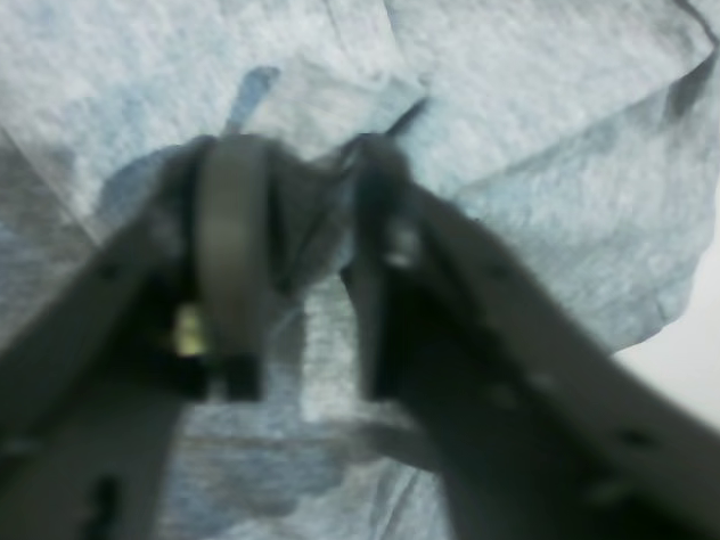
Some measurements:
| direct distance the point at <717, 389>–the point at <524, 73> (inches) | 6 |
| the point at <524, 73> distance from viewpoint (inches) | 5 |
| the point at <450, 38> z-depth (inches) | 5 |
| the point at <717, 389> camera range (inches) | 9 |
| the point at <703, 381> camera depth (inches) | 9 |
